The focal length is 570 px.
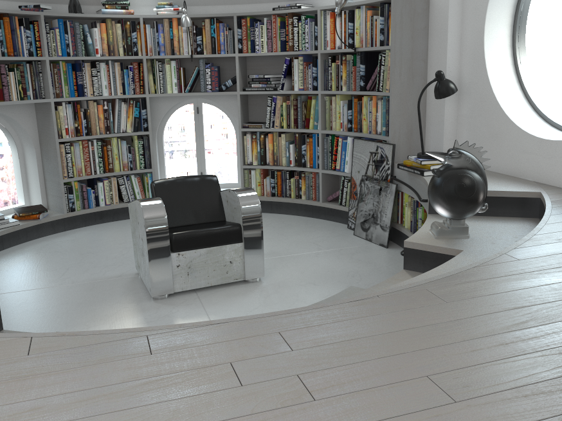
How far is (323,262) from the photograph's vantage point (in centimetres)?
451

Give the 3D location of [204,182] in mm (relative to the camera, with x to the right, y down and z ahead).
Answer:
(-587, -218, 4394)

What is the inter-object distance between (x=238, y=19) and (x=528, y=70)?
1621 cm

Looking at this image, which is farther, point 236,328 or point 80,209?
point 80,209

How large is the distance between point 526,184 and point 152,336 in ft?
9.79

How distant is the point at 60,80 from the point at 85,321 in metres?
2.84

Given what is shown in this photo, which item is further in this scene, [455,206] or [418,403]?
[455,206]

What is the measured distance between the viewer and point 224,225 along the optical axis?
13.1 ft

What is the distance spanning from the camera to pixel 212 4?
236 inches

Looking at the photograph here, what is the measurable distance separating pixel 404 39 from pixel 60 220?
3613 millimetres

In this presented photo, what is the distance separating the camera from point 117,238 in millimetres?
5317

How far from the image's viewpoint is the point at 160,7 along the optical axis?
18.7 ft

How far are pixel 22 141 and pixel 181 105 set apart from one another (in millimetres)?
1688

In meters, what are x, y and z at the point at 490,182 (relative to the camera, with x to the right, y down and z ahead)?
(1.46, -0.20, 3.95)

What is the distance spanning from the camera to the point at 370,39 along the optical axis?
16.1 ft

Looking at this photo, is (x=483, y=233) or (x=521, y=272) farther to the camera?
(x=483, y=233)

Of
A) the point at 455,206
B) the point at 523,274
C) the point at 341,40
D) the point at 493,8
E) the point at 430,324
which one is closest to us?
the point at 430,324

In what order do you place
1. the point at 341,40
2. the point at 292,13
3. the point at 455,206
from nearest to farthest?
the point at 455,206, the point at 341,40, the point at 292,13

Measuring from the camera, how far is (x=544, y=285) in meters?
2.11

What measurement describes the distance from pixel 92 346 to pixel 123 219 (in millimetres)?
4403

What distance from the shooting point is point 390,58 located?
4693 millimetres

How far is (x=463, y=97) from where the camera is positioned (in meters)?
4.60

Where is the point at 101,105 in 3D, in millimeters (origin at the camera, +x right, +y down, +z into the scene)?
(-1787, -1043, 5673)
